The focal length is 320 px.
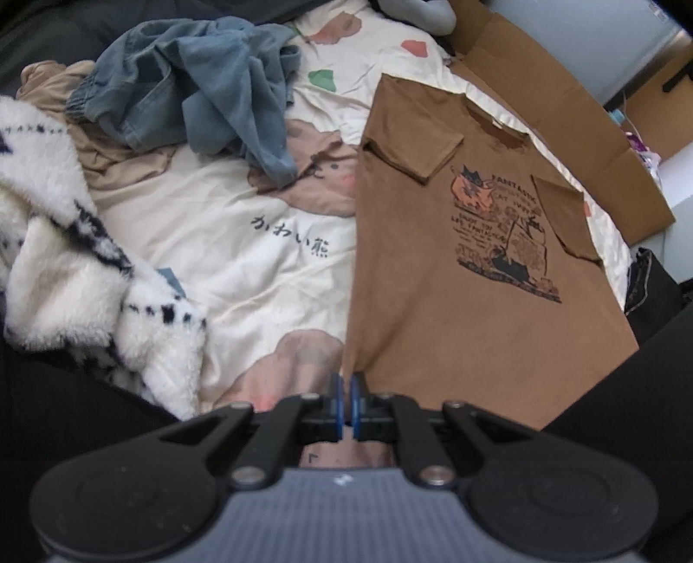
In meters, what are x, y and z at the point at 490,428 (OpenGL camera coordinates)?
(0.043, -0.036, -0.081)

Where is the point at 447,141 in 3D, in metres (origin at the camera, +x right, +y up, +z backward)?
(0.188, 0.294, -0.501)

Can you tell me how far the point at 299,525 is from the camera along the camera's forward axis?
45 millimetres

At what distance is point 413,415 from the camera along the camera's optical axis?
9.1 cm

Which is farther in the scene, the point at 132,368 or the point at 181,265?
the point at 181,265

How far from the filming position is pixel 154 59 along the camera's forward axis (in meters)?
0.258

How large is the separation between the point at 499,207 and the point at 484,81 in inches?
22.15

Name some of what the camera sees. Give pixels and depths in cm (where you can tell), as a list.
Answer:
- tan garment (108, 156): 28.5 cm
- fluffy white blanket (65, 260)
- brown T-shirt (472, 299): 40.7 cm
- crumpled blue garment (208, 95): 28.4 cm
- cream bedspread (243, 243): 33.9 cm

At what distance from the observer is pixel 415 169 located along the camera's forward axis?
45.3 centimetres

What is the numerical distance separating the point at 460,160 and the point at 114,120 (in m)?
0.538

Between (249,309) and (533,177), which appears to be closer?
(249,309)

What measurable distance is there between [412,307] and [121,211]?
1.236 feet

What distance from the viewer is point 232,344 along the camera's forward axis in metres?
0.303

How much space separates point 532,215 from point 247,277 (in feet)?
1.701

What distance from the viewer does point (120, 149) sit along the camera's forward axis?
0.959ft

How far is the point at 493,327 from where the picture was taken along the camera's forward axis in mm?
403

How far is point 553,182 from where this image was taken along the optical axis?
1.913ft
